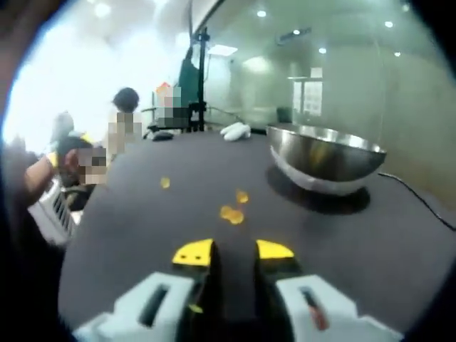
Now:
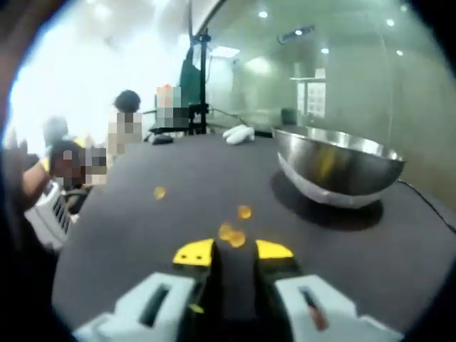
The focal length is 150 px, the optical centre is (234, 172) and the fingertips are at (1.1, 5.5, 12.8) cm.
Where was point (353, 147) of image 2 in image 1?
[341, 141]
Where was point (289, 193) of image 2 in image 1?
[282, 182]
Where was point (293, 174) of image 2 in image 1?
[283, 165]
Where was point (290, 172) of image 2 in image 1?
[281, 163]
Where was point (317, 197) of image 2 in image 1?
[305, 184]
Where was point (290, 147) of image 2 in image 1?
[281, 142]
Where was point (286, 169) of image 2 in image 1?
[278, 161]
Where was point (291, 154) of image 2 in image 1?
[282, 148]
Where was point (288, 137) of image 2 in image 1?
[279, 133]
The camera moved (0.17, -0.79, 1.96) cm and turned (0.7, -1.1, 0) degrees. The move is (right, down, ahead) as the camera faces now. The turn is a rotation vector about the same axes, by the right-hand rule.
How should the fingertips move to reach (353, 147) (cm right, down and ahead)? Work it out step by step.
In image 1: (341, 141)
Lens distortion: too large to triangulate
Estimated depth ≈ 20.7 cm
Right of the camera ≈ 21.9 cm
Down from the camera ≈ -4.7 cm
From the fingertips = (right, down, depth) - fingertips = (21.9, -4.7, 20.7) - (1.1, 5.5, 12.8) = (20.8, -10.2, 7.9) cm
Is that point where the fingertips would close? no
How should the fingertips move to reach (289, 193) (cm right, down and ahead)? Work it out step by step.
In image 1: (282, 182)
Lens distortion: small
Without the rotation = (282, 182) rotated by (-0.7, 1.1, 0) degrees = (285, 184)
Disparity in y = 184 - 193 = -9 px, too small to triangulate
Estimated depth ≈ 21.1 cm
Right of the camera ≈ 8.3 cm
Down from the camera ≈ 3.1 cm
From the fingertips = (right, down, depth) - fingertips = (8.3, 3.1, 21.1) - (1.1, 5.5, 12.8) = (7.2, -2.4, 8.3) cm
Is that point where the fingertips would close? no
